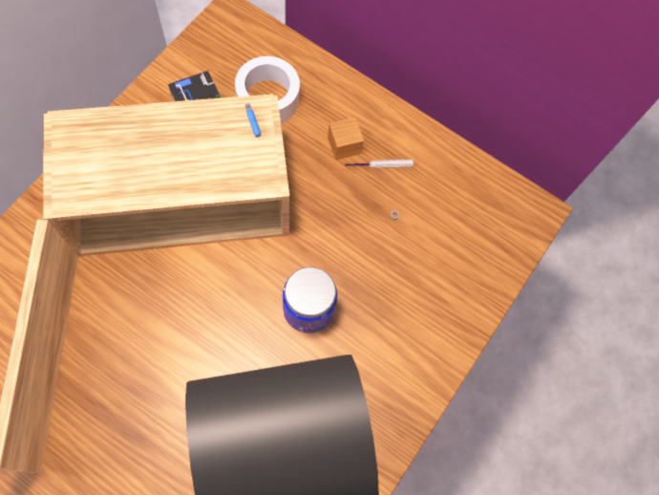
### Find the real distance, not the image one, between the point at <154, 462> and the jar at <309, 299>. A rough figure will do.
About 0.32 meters, straight-line.

### The cube at <345, 139> and the plug at <252, 120>: distance? A rough figure will do.
Roughly 0.19 meters in a straight line.

### Kindly provide the distance between the point at <186, 79> and the point at <62, 213>. A rough figure will do.
It comes to 0.35 meters.

### Less than 2 meters from the camera: is that where the plug at <252, 120> is? True or false?
True.

### At what distance from the camera does the cube at <345, 139> appear? A rough figure will do.
1.13 meters or so.

### Q: distance between the point at <288, 231> and the point at <194, 225>? A rough figure will do.
They're about 0.15 meters apart.

### Quick one: depth of the jar at <309, 299>? A rough figure will do.
It's 0.98 meters away.

